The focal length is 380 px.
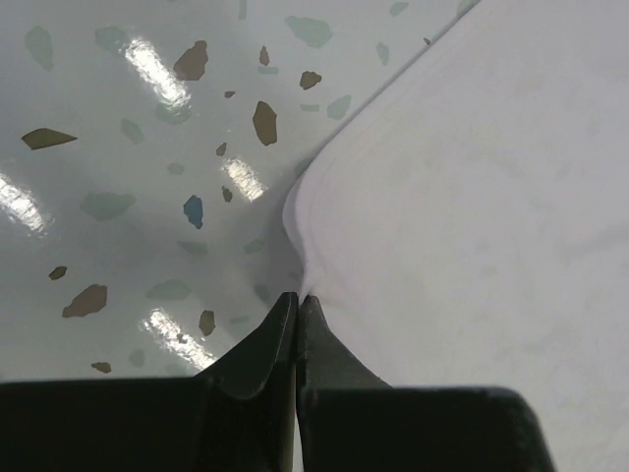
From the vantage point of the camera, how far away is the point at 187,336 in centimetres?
19.4

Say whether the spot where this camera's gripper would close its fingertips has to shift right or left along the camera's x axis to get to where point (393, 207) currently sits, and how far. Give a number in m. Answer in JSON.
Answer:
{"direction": "right", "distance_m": 0.052}

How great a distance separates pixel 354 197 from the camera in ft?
0.715

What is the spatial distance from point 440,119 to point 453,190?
0.150ft

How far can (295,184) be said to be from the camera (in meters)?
0.203

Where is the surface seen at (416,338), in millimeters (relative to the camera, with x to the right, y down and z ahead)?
(64, 67, 257)

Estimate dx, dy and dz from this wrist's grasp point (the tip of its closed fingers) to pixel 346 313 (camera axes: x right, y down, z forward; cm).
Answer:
(2.4, 2.0, 8.2)

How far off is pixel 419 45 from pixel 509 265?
0.550 ft

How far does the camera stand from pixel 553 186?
288mm

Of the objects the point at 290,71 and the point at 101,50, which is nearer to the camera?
the point at 101,50

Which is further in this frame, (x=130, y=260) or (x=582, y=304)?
(x=582, y=304)

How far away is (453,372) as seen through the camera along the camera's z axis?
279 mm

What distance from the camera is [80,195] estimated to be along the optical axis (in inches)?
6.44

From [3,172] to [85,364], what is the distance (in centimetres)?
9.0

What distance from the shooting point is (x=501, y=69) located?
247 mm

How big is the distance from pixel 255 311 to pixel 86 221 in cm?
9.1

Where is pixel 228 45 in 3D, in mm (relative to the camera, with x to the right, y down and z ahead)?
(-43, -90, 177)

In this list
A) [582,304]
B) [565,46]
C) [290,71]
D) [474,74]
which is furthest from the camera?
[582,304]

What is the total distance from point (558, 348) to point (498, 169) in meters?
0.178

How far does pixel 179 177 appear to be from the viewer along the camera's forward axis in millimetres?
179

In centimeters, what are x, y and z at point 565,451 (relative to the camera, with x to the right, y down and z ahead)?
(23.5, 20.4, 36.3)

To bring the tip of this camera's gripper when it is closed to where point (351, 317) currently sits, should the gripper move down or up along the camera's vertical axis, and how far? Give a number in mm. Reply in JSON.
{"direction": "down", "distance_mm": 23}

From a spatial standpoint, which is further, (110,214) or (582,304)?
(582,304)

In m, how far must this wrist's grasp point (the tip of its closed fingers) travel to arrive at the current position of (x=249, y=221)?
0.065

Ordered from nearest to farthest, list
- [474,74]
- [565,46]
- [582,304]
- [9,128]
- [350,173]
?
1. [9,128]
2. [350,173]
3. [474,74]
4. [565,46]
5. [582,304]

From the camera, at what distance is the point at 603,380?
1.210ft

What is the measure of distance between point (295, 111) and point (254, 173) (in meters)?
0.038
